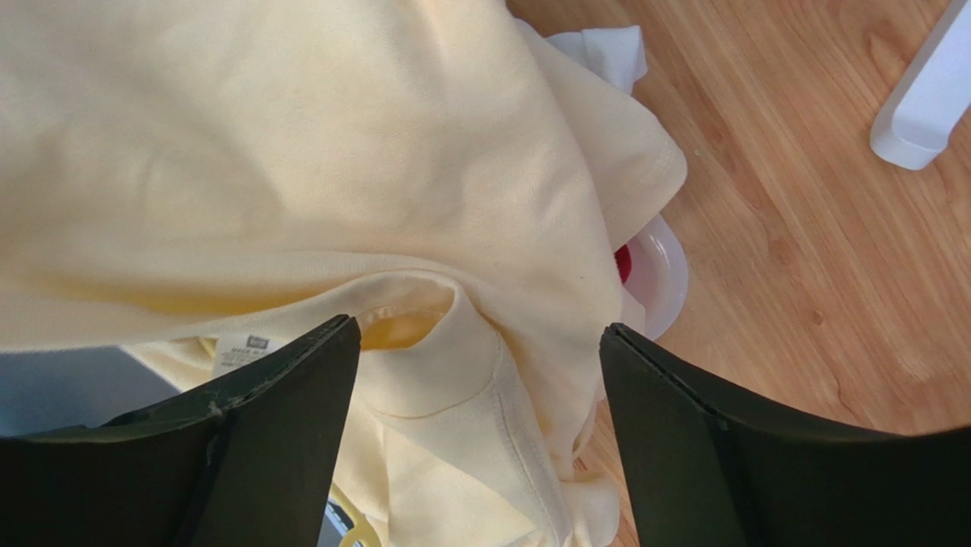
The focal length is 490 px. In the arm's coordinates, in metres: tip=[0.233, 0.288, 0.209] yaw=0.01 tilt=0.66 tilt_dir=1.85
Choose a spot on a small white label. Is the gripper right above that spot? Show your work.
Small white label: at (241, 348)
Going straight down, the gripper lands at: (477, 328)
Error right in the image ≈ -0.072 m
Error up in the image ≈ -0.007 m
Image right, in the arm's axes = (cos(yaw), sin(yaw)) = (cos(0.01), sin(0.01)) = (1.000, 0.010)
Image up, in the arm's axes = (-sin(yaw), cos(yaw)) = (-0.010, 1.000)
Move = error right × image right + error up × image up = -0.072 × (1.000, 0.010) + (-0.007) × (-0.010, 1.000) = (-0.072, -0.008) m
New position = tip + move = (0.233, 0.288) + (-0.072, -0.008) = (0.161, 0.280) m
Length of the move = √((-0.072)² + (-0.008)²) = 0.072 m
Lined up (within 0.02 m)? 0.072 ≥ 0.02, so no
